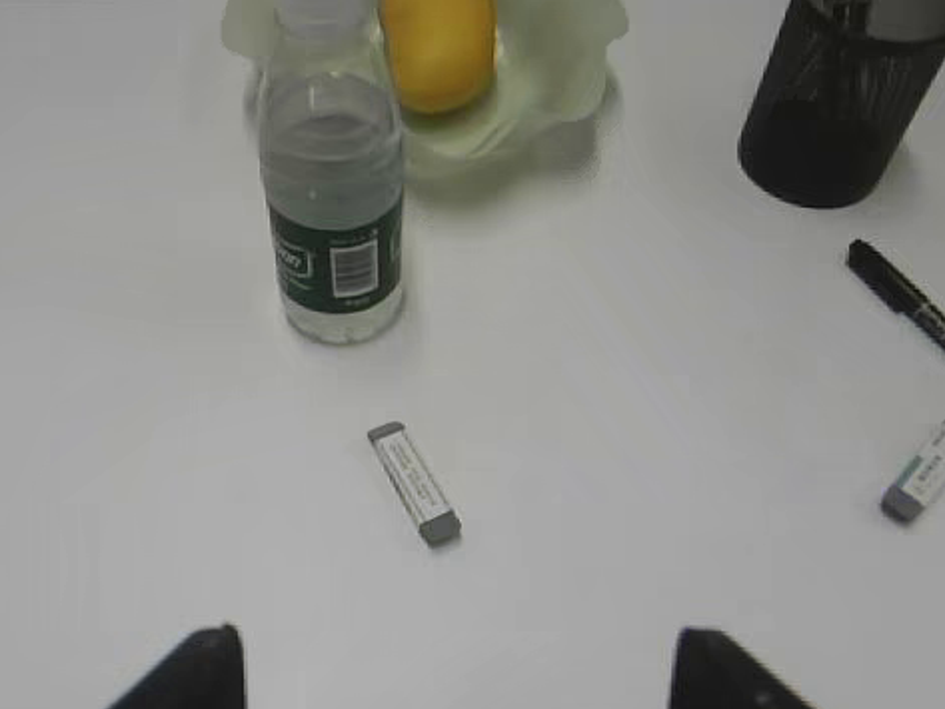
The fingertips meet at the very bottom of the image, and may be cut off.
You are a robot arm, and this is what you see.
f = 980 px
The distance from the gripper fingertips to the bottle @ (328,106) is what?

29.8 centimetres

The distance from the gripper fingertips to the pen @ (888,282) is what?

44.0 centimetres

The distance from the gripper fingertips to the dark cup @ (858,56) is what?

43.3 centimetres

The distance from the gripper fingertips to the eraser @ (418,490) is what?

29.2 centimetres

